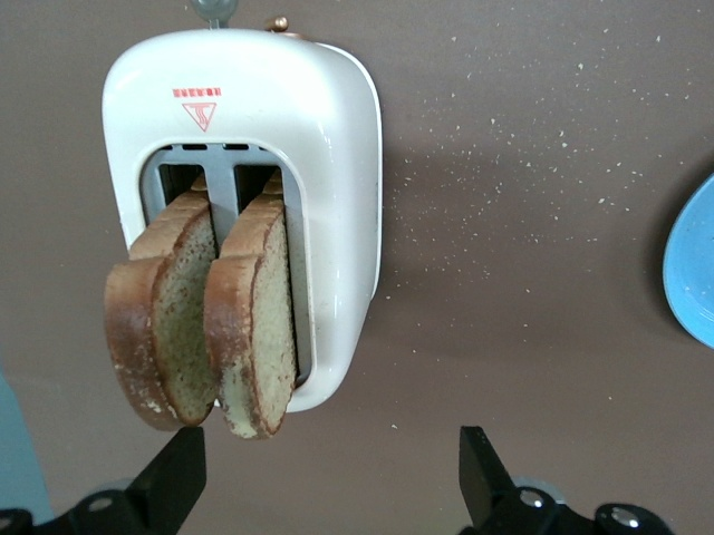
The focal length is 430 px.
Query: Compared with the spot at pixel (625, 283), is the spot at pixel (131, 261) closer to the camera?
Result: Yes.
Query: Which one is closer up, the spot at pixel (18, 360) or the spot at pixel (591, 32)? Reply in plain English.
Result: The nearer to the camera, of the spot at pixel (18, 360) and the spot at pixel (591, 32), is the spot at pixel (591, 32).
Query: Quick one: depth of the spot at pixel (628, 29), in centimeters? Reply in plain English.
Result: The distance from the camera to the spot at pixel (628, 29) comes out to 30.3 centimetres.
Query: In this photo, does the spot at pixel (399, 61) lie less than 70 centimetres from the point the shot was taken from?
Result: Yes.
